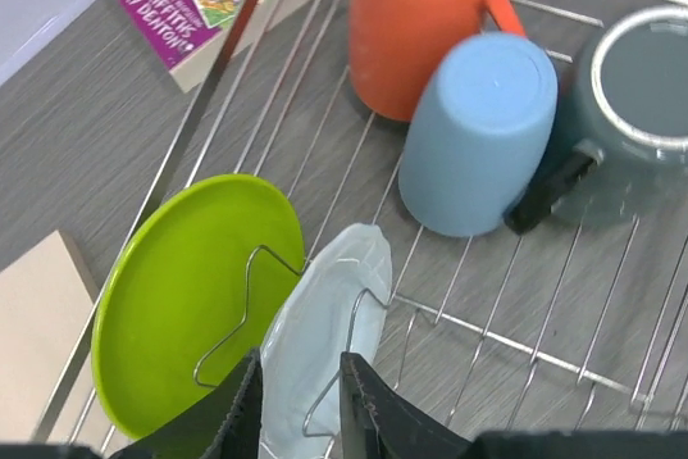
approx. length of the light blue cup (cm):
11.7
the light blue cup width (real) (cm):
6.4
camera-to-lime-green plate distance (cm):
24.7
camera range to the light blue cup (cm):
21.8
